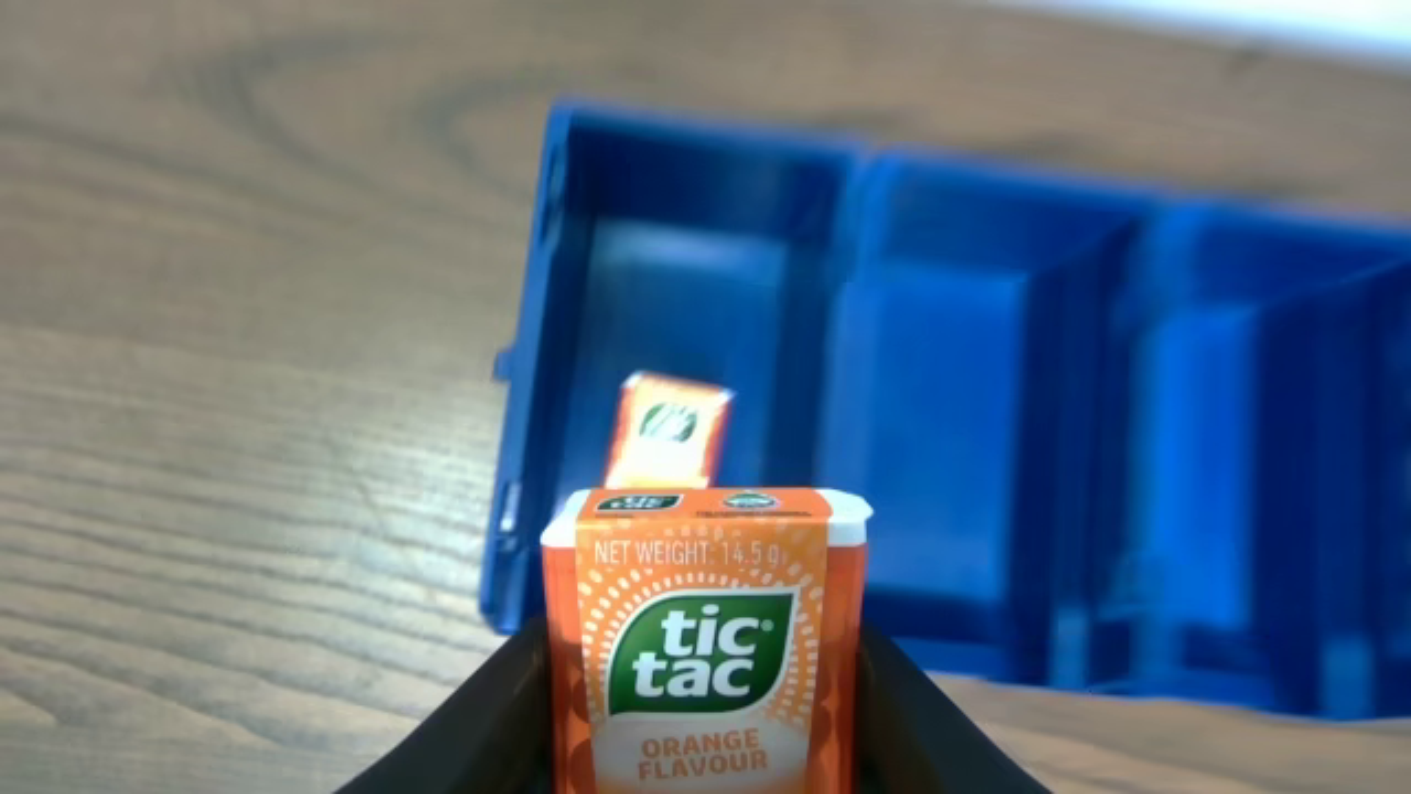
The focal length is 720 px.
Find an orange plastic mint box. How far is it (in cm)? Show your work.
Pixel: (702, 581)
Opposite edges: (552, 640), (856, 640)
Size in the image = 856 - 552 = 304 px
Actual size ~ 3.1 cm
Distance from the camera = focal length * actual size / size in the image = 720 * 3.1 / 304 = 7.3 cm
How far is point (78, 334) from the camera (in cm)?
27.4
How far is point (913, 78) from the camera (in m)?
0.313
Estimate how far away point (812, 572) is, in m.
0.072
